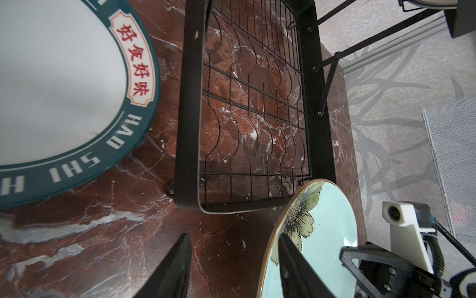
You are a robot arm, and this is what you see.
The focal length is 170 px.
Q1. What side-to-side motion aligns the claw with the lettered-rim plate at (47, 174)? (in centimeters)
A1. Probably 13.2 centimeters left.

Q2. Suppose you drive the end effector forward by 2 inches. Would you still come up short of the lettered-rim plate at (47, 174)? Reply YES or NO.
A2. NO

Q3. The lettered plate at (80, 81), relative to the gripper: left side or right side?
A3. I'd say left.

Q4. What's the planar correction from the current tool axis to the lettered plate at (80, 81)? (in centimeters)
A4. It's 13.4 centimeters left and 7.2 centimeters up in the gripper's frame.

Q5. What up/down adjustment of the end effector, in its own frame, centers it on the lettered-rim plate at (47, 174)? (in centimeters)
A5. Move the gripper 2.1 centimeters up.

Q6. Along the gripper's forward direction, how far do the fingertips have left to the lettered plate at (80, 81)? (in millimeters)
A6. Close to 89 millimeters.

